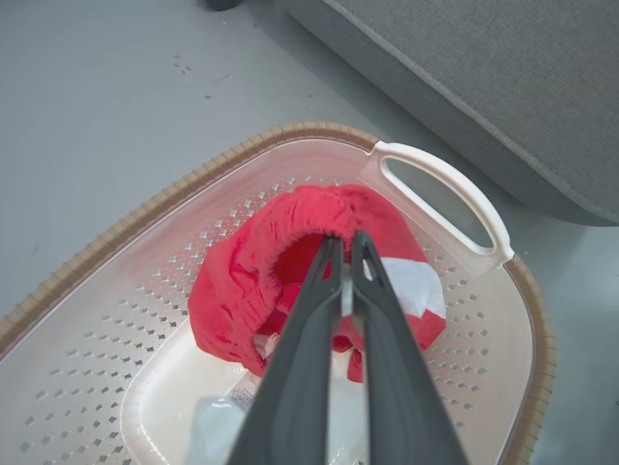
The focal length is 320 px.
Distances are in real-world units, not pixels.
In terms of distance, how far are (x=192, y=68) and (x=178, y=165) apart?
14.5cm

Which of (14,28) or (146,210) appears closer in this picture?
(146,210)

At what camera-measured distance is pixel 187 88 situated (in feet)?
1.302

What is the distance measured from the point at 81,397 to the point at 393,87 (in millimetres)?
384

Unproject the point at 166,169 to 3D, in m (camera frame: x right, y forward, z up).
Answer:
(-0.156, 0.357, 0.070)

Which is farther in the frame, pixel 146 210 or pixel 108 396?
pixel 108 396

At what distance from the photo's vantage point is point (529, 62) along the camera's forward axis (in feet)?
0.711

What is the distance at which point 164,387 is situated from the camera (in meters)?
0.279

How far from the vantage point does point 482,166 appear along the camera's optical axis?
33.0cm

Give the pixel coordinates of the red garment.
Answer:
[234, 290]

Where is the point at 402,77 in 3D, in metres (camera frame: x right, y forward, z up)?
(0.097, 0.316, 0.163)

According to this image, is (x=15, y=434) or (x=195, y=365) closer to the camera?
(x=15, y=434)

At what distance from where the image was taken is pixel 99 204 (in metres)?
0.336

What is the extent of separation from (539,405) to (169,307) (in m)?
0.257

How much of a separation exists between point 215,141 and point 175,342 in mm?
222

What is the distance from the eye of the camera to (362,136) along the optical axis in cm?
21.0

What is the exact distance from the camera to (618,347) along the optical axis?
335 millimetres

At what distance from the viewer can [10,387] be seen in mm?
159
